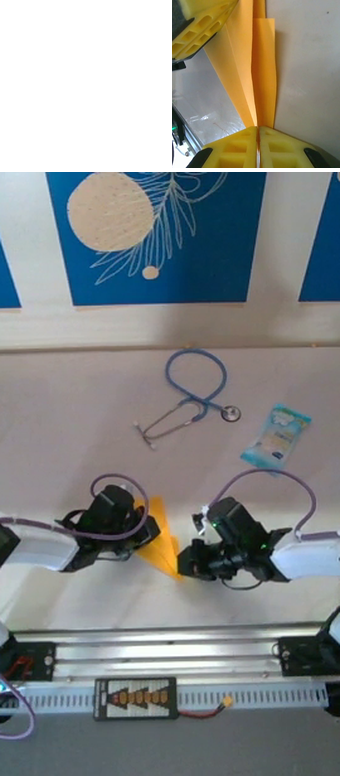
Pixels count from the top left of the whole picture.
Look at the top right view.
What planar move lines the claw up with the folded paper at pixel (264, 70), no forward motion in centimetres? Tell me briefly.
About 0.3 centimetres right and 4.3 centimetres up.
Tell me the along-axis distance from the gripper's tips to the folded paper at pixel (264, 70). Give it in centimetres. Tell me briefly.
About 0.6 centimetres along the axis.
